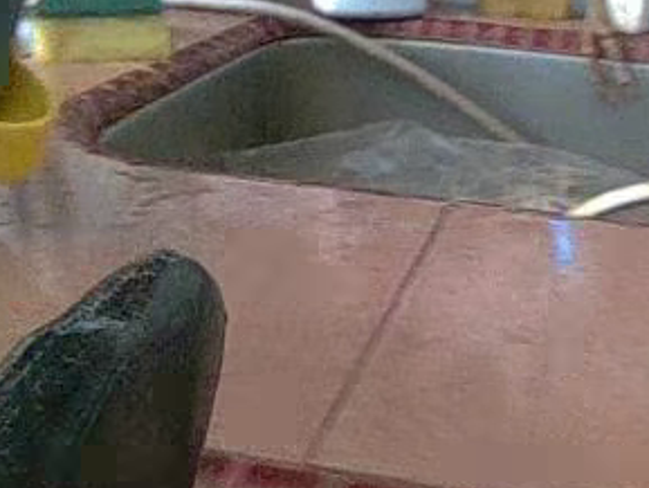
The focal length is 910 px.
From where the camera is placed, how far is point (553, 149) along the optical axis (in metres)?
0.584

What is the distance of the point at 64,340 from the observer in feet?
0.250

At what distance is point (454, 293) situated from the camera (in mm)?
236

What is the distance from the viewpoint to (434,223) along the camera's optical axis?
0.278 metres

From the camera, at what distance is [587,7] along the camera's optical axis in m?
0.590

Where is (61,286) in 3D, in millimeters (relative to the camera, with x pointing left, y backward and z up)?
(66, -242, -11)

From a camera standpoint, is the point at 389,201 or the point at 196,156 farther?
the point at 196,156

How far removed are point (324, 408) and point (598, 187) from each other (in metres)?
0.395

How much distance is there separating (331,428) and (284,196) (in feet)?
0.421

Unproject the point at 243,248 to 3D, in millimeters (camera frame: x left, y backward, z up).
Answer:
(22, -263, -1)

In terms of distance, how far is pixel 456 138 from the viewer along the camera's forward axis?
0.570m

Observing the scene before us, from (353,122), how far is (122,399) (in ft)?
1.760

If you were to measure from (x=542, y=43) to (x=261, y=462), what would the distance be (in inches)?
18.39

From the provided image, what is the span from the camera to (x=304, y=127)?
598 millimetres

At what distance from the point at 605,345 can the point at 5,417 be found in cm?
17.0

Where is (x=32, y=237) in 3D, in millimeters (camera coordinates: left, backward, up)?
(82, -270, 2)

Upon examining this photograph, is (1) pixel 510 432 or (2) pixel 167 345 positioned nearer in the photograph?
(2) pixel 167 345

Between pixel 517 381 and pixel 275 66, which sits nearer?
pixel 517 381

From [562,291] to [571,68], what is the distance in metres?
0.370

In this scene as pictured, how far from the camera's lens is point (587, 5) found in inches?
23.22

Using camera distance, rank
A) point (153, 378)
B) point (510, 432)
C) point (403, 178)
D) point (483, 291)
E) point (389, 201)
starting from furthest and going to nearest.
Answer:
point (403, 178), point (389, 201), point (483, 291), point (510, 432), point (153, 378)

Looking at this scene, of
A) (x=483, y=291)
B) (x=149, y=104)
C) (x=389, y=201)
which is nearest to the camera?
(x=483, y=291)

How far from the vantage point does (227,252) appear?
26.0 centimetres
